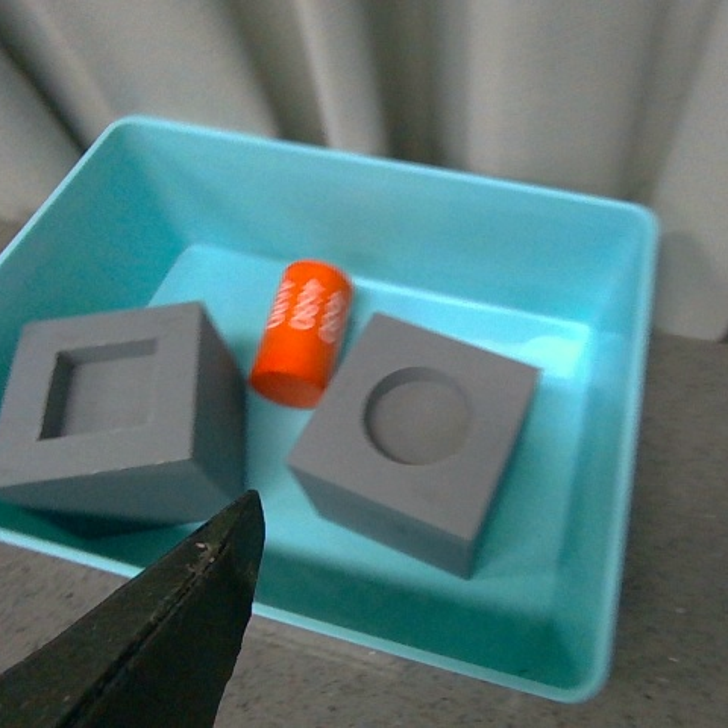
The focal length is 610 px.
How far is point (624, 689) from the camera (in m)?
0.290
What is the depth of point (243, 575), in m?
0.090
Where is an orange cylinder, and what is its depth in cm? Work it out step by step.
Location: (302, 340)
Edges: (281, 404), (326, 264)
Span in the image = √((326 − 281)² + (404 − 264)²) = 147 px
Real span ≈ 8.9 cm
Depth = focal length × real span ÷ span in the image = 610 × 8.9 ÷ 147 = 36.9 cm
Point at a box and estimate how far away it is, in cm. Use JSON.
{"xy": [173, 213], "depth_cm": 40.4}
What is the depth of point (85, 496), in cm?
27.6
